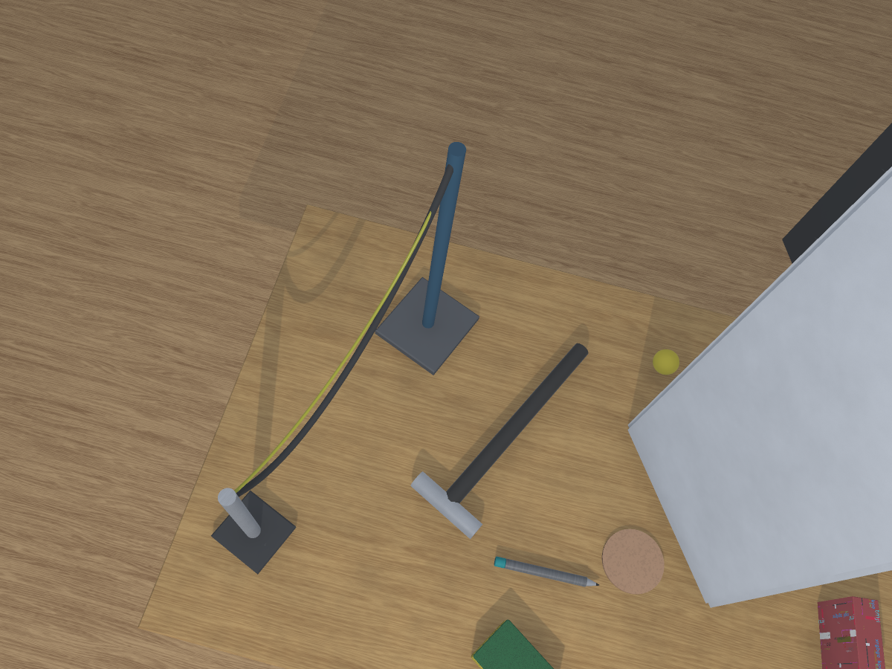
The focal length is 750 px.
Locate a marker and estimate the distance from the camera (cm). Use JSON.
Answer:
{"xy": [543, 571], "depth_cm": 101.7}

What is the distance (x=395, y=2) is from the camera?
263.1 centimetres

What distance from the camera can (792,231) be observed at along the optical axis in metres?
1.149

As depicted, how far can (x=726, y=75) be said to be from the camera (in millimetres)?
2634

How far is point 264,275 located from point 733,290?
139.1cm

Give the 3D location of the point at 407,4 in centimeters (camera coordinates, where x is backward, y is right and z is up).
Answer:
(-263.3, -13.4, 116.1)

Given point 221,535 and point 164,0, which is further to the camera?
point 164,0

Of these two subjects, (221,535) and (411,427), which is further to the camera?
(411,427)

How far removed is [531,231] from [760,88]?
1055 millimetres

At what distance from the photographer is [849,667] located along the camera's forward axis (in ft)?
3.130

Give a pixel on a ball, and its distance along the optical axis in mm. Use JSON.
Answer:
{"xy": [666, 362], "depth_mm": 1140}

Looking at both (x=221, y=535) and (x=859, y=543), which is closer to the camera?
(x=859, y=543)

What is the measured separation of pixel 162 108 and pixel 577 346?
1.772 meters

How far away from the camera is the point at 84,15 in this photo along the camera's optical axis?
8.117ft

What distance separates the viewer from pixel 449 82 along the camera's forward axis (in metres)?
2.501

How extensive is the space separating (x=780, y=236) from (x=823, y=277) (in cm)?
187.6

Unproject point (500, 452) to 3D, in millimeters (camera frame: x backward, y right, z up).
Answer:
(-1074, 78, -169)

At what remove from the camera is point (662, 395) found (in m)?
1.001

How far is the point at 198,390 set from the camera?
1978mm
